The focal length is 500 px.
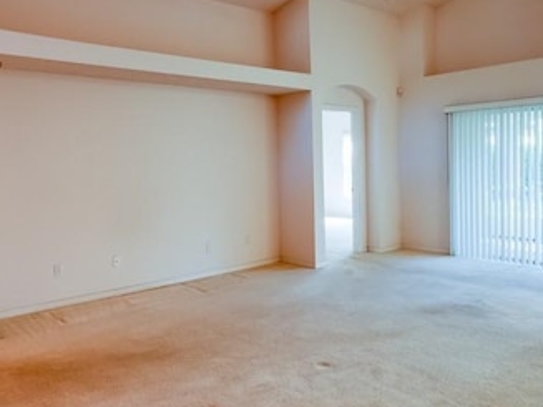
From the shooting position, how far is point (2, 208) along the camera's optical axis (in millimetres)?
4544

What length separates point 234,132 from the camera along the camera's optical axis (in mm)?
6406

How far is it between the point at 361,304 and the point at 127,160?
2.89m

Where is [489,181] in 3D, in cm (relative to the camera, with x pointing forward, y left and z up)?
(695, -291, 31)

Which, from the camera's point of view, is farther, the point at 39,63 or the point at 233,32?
the point at 233,32

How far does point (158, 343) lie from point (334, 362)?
1.40 metres

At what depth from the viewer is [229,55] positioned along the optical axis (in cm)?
625

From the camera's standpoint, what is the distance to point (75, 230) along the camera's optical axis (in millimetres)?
5034

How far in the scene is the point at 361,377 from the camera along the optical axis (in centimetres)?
337

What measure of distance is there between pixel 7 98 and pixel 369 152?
5.06m

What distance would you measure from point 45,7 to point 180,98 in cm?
173

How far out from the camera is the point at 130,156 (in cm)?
541

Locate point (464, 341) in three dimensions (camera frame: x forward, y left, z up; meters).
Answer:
(4.04, -1.47, -1.05)

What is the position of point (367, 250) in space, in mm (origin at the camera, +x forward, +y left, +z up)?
(7713, -1429, -683)

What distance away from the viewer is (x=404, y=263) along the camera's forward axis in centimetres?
687

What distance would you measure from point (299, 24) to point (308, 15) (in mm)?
167

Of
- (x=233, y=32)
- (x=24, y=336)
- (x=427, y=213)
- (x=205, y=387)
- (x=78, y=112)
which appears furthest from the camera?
(x=427, y=213)

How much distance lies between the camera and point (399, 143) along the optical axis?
7.84 m

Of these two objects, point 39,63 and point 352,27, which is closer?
point 39,63

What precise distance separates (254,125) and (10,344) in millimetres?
3940

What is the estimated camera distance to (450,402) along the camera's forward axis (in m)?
3.06

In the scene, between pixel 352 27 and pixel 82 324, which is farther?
pixel 352 27

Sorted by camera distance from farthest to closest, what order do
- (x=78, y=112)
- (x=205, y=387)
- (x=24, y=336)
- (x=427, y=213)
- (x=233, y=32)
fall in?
(x=427, y=213) → (x=233, y=32) → (x=78, y=112) → (x=24, y=336) → (x=205, y=387)
